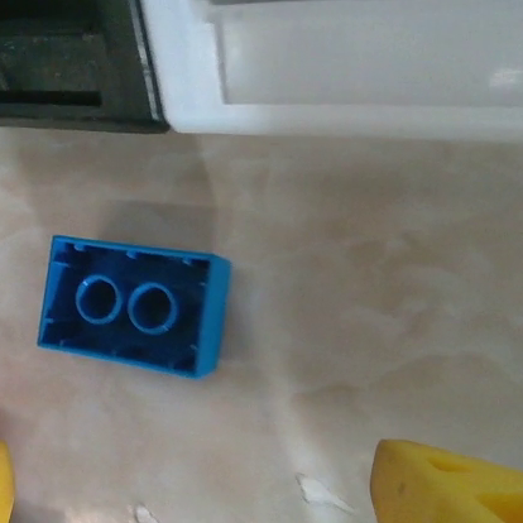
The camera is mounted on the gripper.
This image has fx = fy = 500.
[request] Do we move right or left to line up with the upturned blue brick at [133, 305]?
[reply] left
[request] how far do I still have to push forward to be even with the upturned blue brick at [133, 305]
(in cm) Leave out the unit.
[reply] 4.7
